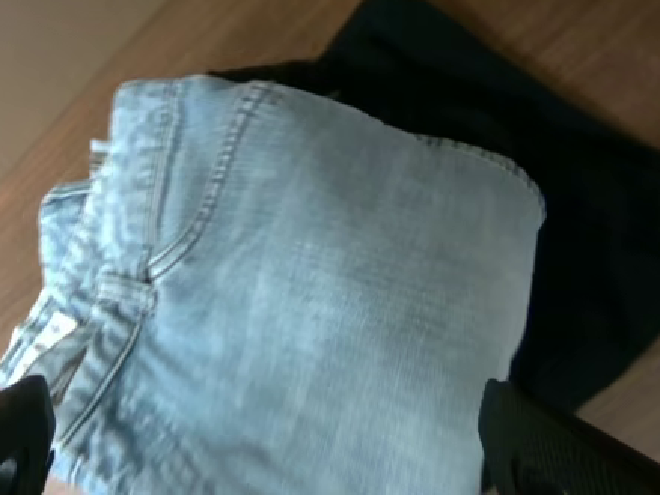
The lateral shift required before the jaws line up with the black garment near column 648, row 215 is 171 millimeters to the right.
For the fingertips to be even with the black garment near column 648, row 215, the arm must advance 134 millimeters.
